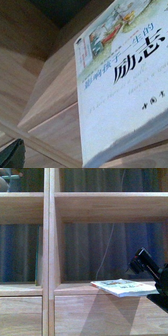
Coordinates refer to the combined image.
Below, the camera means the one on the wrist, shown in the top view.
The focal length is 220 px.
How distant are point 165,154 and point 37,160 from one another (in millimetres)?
225

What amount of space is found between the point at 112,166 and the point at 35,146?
14.5 centimetres

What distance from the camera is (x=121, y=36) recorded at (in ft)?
0.722

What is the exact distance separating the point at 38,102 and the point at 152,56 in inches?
9.05

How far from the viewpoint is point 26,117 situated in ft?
1.145

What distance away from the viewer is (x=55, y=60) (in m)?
0.413

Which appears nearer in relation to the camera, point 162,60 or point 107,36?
point 162,60

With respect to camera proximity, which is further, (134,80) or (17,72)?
(17,72)

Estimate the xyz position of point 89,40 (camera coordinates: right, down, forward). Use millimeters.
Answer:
(8, -58, 291)

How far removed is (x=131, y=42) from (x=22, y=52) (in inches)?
12.76

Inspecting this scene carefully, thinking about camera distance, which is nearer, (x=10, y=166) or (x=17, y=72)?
(x=10, y=166)

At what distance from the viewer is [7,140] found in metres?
0.361

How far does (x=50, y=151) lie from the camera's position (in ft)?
1.172

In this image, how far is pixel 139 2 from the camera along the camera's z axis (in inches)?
9.01

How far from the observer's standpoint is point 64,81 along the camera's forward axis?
0.973 ft

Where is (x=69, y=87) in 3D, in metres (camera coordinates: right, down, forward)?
(-0.018, 0.005, 0.268)

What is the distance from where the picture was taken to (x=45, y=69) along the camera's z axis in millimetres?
447
